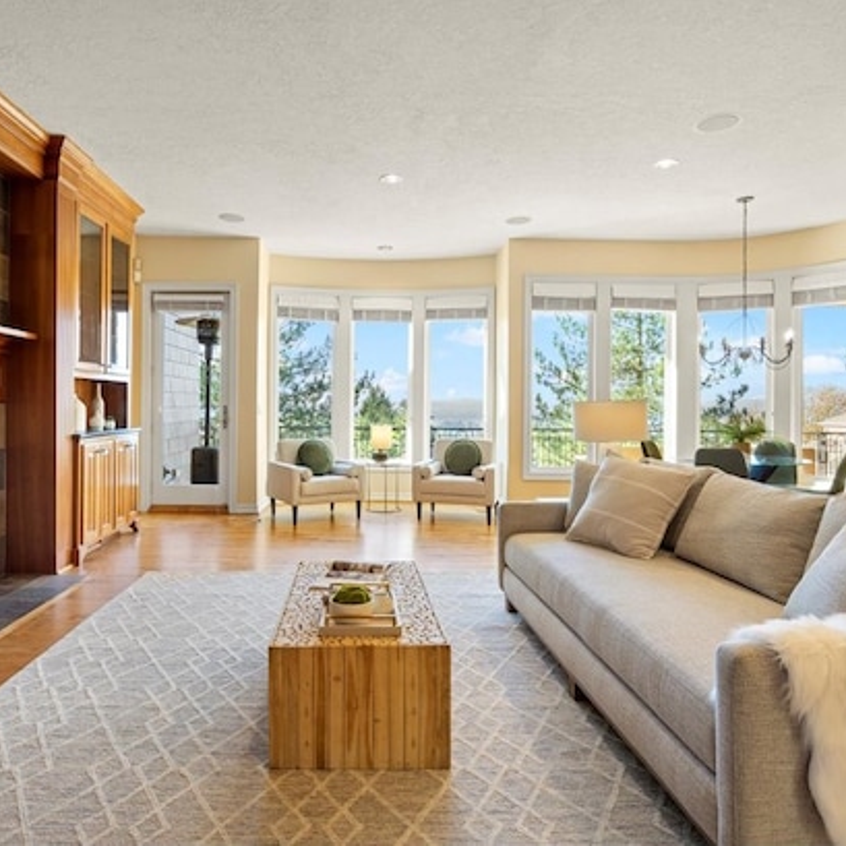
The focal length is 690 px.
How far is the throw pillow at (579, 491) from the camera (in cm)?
356.6
